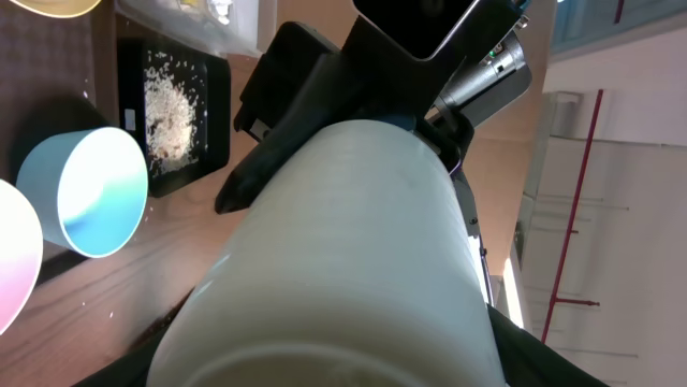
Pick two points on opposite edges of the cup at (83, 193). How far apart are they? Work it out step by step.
Real size ≈ 11.1 cm
Opposite edges: (75, 133), (93, 257)
Size in pixels = √((93 − 75)² + (257 − 133)²) = 125 px
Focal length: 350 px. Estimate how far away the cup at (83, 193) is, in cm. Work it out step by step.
Depth = focal length × real size ÷ size in pixels = 350 × 11.1 ÷ 125 = 31.1 cm
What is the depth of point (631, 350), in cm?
278.0
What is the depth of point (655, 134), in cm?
245.8
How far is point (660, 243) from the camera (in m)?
2.627
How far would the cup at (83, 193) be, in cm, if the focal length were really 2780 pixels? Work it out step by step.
Depth = focal length × real size ÷ size in pixels = 2780 × 11.1 ÷ 125 = 246.9 cm
